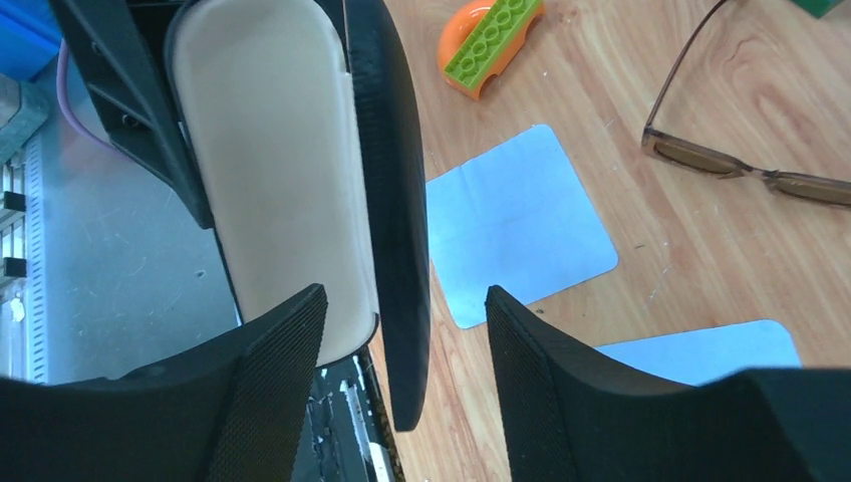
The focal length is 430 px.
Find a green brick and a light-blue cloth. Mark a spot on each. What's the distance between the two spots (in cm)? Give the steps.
Green brick: pixel (504, 22), depth ≈ 36.7 cm
Light-blue cloth: pixel (518, 236), depth ≈ 35.6 cm
Offset in the image plane ≈ 18.3 cm
Depth offset = 36.7 − 35.6 = 1.1 cm
Total distance = √(offset in the image plane² + depth offset²) = √(18.3² + 1.1²) = 18.3 cm
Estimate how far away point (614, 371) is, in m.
0.079
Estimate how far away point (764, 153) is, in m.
0.298
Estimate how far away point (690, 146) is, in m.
0.280
